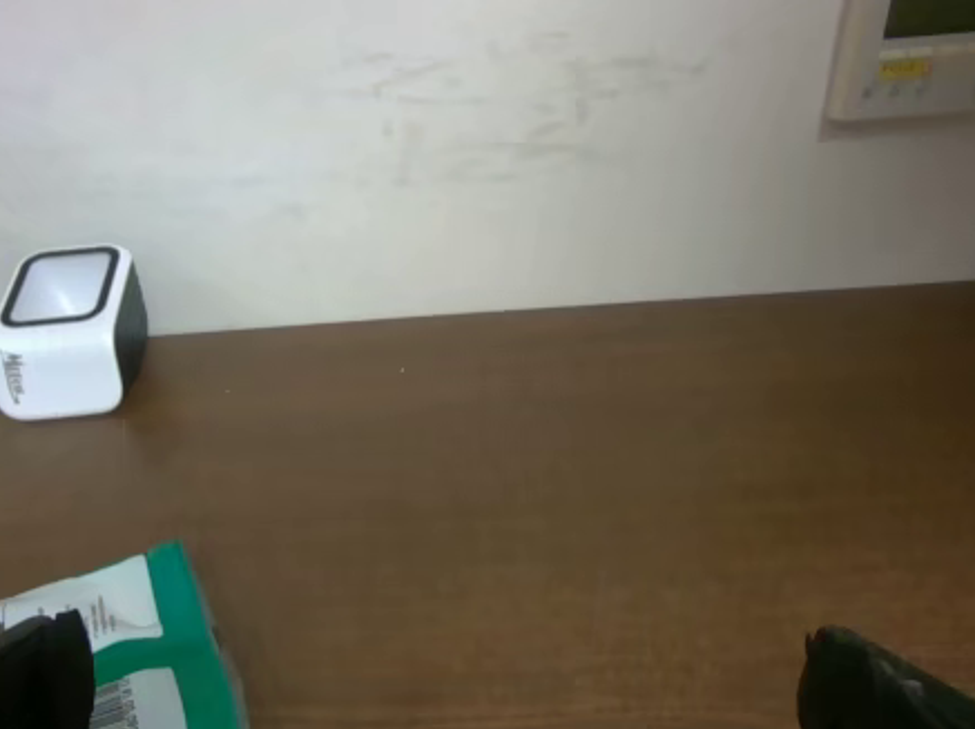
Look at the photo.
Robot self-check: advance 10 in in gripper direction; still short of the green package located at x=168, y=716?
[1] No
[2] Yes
[1] No

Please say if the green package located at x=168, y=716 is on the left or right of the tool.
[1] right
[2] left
[2] left

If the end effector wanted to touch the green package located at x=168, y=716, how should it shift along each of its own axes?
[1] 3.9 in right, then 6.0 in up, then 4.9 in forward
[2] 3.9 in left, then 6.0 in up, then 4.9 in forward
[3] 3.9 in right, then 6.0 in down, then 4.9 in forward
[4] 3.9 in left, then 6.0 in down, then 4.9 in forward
[4] 3.9 in left, then 6.0 in down, then 4.9 in forward

